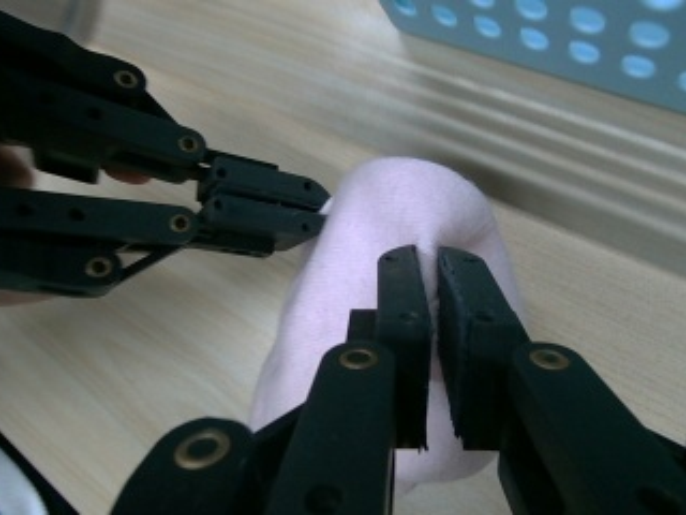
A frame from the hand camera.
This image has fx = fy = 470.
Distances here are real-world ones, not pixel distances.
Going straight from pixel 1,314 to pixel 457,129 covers 23.6 cm.
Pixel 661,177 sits 13.3 cm from the camera.
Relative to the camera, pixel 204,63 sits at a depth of 21.6 cm.
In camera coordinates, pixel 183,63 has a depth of 22.1 cm.
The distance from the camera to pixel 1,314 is 24.5 cm.
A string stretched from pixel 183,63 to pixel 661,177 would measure 20.2 cm.
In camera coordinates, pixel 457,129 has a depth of 16.2 cm.
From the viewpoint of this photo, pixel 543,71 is 14.9 cm away.
